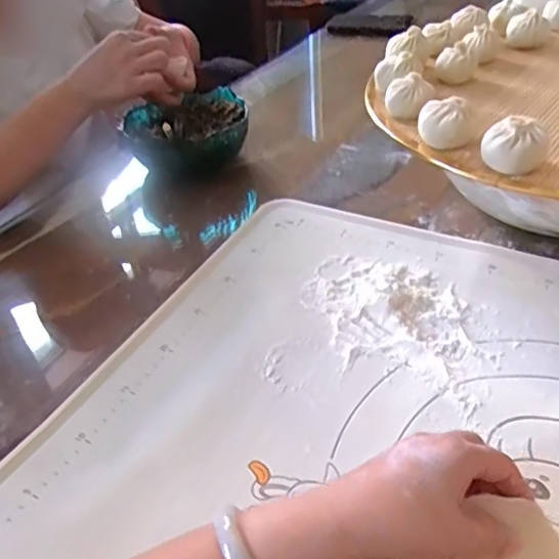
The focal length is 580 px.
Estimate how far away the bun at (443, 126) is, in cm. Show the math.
Opposite edges: (444, 98), (444, 150)
Physical size ≈ 4.2 cm
Apparent size = 150 − 98 = 52 px
Depth = focal length × physical size ÷ apparent size = 580 × 4.2 ÷ 52 = 46.8 cm
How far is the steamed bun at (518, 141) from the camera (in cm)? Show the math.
Opposite edges: (480, 145), (548, 145)
Physical size ≈ 5.2 cm
Apparent size = 548 − 480 = 68 px
Depth = focal length × physical size ÷ apparent size = 580 × 5.2 ÷ 68 = 44.4 cm
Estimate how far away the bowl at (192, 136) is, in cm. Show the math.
Opposite edges: (126, 140), (248, 114)
Physical size ≈ 15.7 cm
Apparent size = √((248 − 126)² + (140 − 114)²) = 125 px
Depth = focal length × physical size ÷ apparent size = 580 × 15.7 ÷ 125 = 72.8 cm
